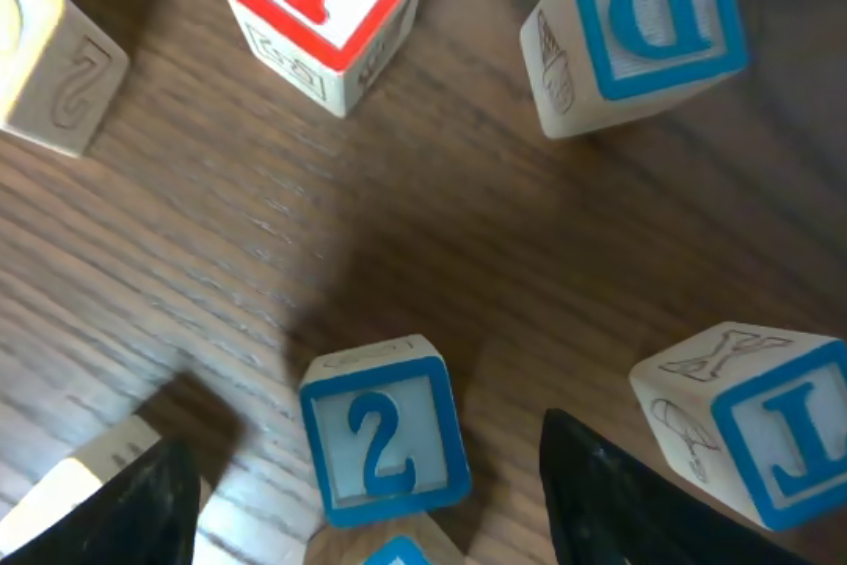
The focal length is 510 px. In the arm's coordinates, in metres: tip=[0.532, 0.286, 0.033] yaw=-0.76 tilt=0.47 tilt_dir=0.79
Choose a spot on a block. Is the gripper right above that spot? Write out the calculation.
Block: pixel (392, 471)
Going straight down, the gripper lands at: (352, 459)
Offset right in the picture ~ 0.008 m
Offset up in the picture ~ -0.002 m
Picture right, in the arm's axes = (cos(yaw), sin(yaw)) = (cos(-0.76), sin(-0.76)) = (0.725, -0.689)
Picture up, in the arm's axes = (-sin(yaw), cos(yaw)) = (0.689, 0.725)
Move = offset right * picture right + offset up * picture up = 0.008 * (0.725, -0.689) + (-0.002) * (0.689, 0.725) = (0.004, -0.007) m
New position = tip + move = (0.532, 0.286) + (0.004, -0.007) = (0.536, 0.279) m
Length of the move = sqrt(0.004**2 + (-0.007)**2) = 0.008 m
Lined up (within 0.02 m)? 0.008 < 0.02, so yes
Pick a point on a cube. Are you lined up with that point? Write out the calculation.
Cube: pixel (621, 55)
Going straight down, the gripper lands at: (352, 459)
Offset right in the picture ~ 0.052 m
Offset up in the picture ~ 0.080 m
Picture right, in the arm's axes = (cos(yaw), sin(yaw)) = (cos(-0.76), sin(-0.76)) = (0.725, -0.689)
Picture up, in the arm's axes = (-sin(yaw), cos(yaw)) = (0.689, 0.725)
Move = offset right * picture right + offset up * picture up = 0.052 * (0.725, -0.689) + 0.080 * (0.689, 0.725) = (0.093, 0.022) m
New position = tip + move = (0.532, 0.286) + (0.093, 0.022) = (0.625, 0.308) m
Length of the move = sqrt(0.093**2 + 0.022**2) = 0.096 m
Lined up (within 0.02 m)? 0.096 >= 0.02, so no
